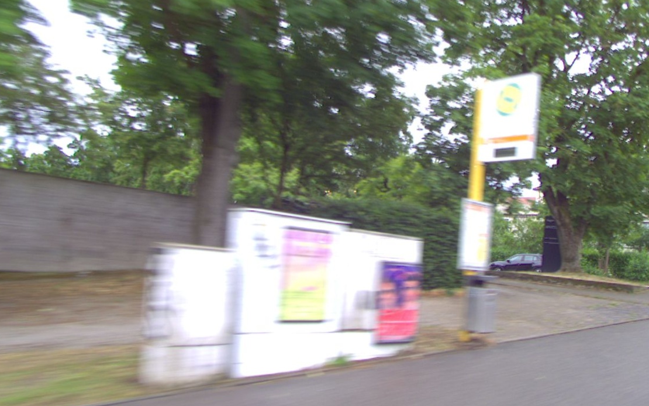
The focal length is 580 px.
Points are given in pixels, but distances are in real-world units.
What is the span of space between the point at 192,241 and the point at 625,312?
9747mm

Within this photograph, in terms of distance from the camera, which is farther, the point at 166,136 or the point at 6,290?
the point at 166,136

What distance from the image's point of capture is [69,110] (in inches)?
514

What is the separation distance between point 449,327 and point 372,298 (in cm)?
247

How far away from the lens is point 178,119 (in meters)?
11.7

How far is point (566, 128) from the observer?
59.0 feet

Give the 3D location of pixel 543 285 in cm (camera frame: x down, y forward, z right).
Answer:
(224, 1594, 616)

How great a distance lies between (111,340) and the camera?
6623mm

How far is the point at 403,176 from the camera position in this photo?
21.0m

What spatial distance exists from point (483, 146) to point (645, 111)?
1262 centimetres

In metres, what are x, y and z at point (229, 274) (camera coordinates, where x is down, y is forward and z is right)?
(0.62, 5.16, -0.84)

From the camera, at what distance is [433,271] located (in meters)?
12.9

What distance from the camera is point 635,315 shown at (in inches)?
425

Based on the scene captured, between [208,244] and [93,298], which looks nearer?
[208,244]

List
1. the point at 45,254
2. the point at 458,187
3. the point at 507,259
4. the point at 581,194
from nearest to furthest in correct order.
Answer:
the point at 45,254, the point at 458,187, the point at 581,194, the point at 507,259

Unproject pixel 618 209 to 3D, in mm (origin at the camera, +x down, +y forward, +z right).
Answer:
(213, 18467, 9519)

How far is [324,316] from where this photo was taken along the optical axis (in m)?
5.81

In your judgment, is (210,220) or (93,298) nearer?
(93,298)

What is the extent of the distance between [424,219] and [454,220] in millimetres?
13779

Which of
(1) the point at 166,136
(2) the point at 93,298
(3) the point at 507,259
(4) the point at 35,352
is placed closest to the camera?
(4) the point at 35,352

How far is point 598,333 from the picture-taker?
8.49 m

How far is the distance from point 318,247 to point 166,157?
66.1 ft

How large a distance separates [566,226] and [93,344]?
686 inches
